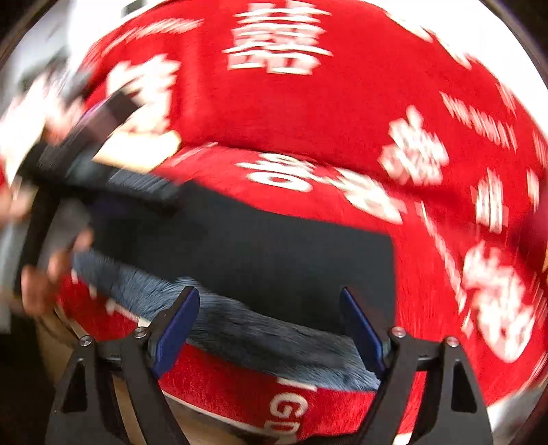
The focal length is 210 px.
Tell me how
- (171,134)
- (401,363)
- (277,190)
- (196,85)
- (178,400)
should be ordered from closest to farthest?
(401,363) → (178,400) → (277,190) → (196,85) → (171,134)

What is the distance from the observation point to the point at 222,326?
19.2 centimetres

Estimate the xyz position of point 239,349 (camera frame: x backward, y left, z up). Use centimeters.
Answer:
(-18.3, 2.8, -11.4)

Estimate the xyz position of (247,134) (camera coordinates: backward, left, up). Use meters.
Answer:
(-0.498, 0.055, 0.254)

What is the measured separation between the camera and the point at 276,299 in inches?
8.23

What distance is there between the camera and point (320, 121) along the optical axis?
0.42 meters

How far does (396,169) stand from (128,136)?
847 mm

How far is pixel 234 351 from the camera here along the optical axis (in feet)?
0.60

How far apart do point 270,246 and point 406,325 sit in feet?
0.66

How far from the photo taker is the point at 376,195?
424mm

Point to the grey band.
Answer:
(260, 332)

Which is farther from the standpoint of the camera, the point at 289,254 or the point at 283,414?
the point at 289,254

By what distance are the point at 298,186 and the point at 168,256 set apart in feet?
0.90

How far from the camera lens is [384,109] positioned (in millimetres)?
370

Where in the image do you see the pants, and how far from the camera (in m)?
(274, 260), 0.234 m

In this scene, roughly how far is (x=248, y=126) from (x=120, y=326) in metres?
0.50

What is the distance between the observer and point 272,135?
1.575 ft

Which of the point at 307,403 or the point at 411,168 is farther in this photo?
the point at 411,168

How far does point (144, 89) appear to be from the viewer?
0.47 m
